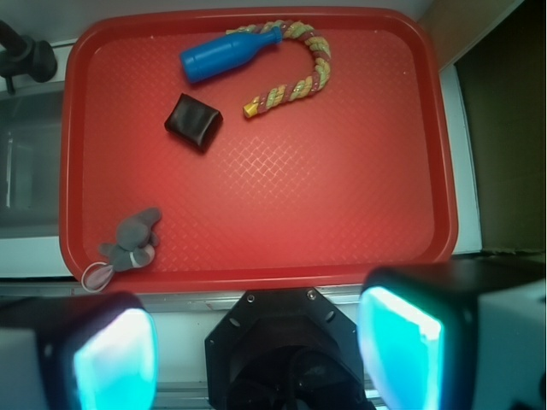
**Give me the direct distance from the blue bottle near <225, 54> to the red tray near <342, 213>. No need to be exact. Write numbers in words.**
Twenty-one centimetres.

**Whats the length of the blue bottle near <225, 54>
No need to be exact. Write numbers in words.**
Eleven centimetres.

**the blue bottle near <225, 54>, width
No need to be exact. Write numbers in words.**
Three centimetres.

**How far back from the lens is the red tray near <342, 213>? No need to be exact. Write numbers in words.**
Thirty centimetres.

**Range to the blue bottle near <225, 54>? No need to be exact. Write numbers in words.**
Twenty-eight centimetres.

